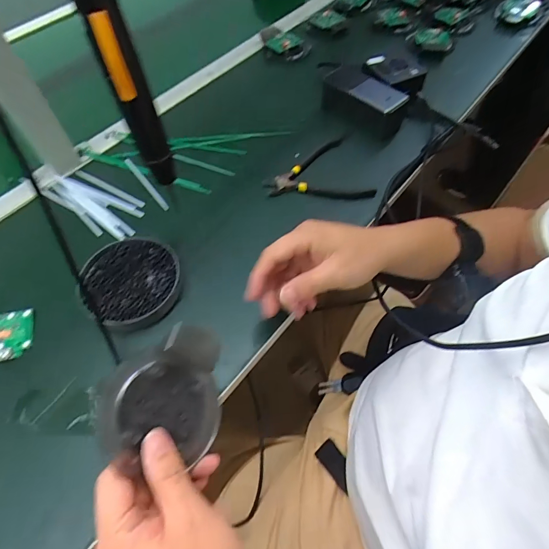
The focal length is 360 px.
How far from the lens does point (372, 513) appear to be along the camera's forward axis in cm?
35.9

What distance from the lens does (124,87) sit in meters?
0.291

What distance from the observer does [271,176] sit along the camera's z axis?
52.4cm

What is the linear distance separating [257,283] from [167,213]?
0.219 meters

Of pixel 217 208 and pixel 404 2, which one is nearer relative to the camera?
pixel 217 208

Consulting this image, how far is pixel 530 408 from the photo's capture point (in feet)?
0.746

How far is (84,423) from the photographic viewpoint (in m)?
0.359

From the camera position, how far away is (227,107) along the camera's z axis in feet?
2.223

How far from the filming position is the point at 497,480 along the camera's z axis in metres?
0.228

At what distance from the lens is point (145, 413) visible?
249 millimetres

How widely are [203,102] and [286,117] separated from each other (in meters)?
0.163

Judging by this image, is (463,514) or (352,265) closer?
(463,514)

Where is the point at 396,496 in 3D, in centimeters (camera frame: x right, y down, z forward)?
(10.8, 19.7, 32.3)

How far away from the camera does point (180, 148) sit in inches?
22.04

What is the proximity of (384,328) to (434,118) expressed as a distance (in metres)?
0.351

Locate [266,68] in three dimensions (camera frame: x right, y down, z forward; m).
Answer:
(-0.014, -0.386, 0.682)

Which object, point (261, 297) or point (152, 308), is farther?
point (152, 308)

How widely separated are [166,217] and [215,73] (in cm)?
34.8

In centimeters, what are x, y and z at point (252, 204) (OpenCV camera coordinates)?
(-2.9, -9.4, 49.3)

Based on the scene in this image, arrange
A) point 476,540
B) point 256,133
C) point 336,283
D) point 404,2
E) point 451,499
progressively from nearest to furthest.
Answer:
point 476,540 → point 451,499 → point 336,283 → point 256,133 → point 404,2

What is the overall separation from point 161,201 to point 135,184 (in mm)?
57

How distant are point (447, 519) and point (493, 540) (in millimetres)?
40

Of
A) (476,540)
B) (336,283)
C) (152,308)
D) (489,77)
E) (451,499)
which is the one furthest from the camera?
(489,77)
